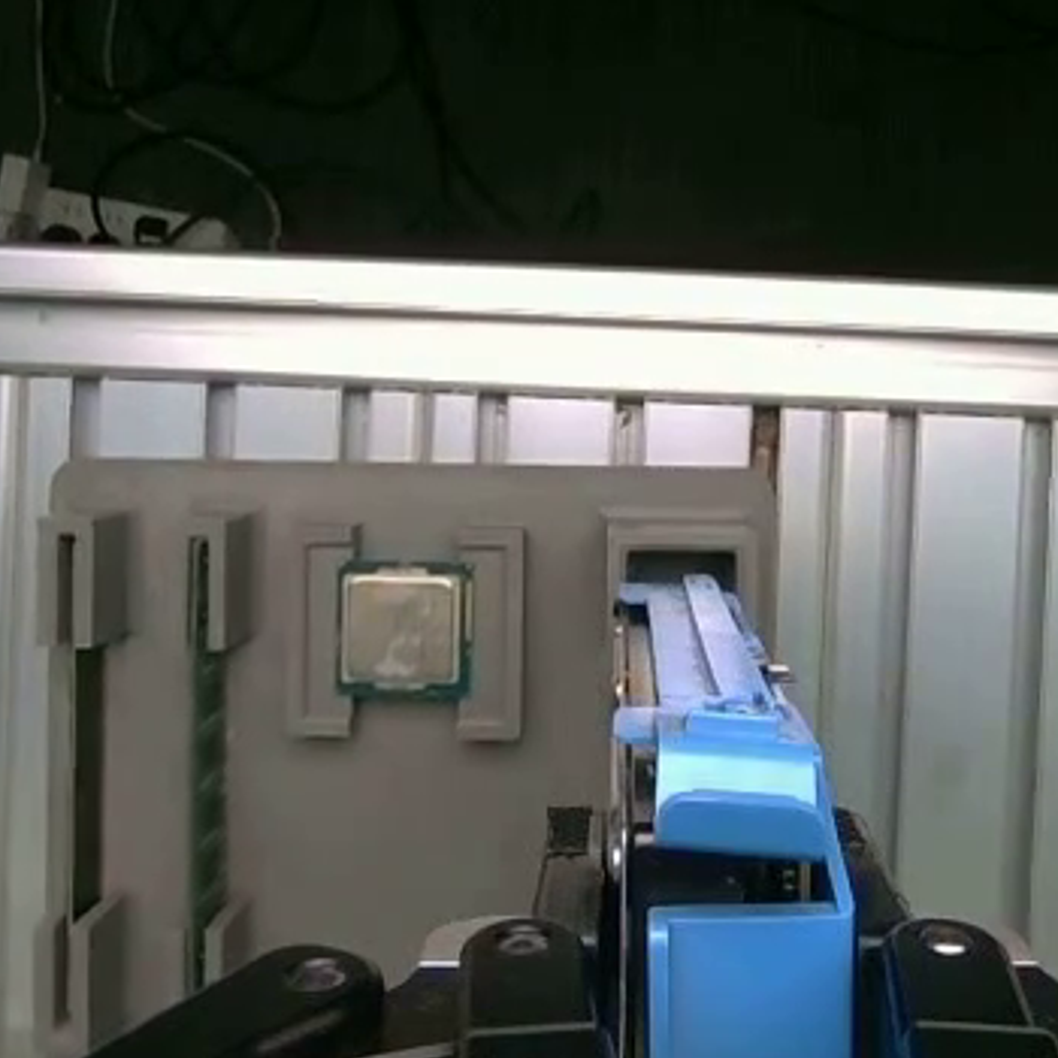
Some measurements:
1.9 centimetres: is the processor chip wider than that? (Y/N)
Y.
What is the true 3D distance from the processor chip at column 406, row 630 to the grey holder at column 557, row 518, in centimetres?
5.2 centimetres.
What is the depth value of the grey holder, in centimetres?
34.1 centimetres.
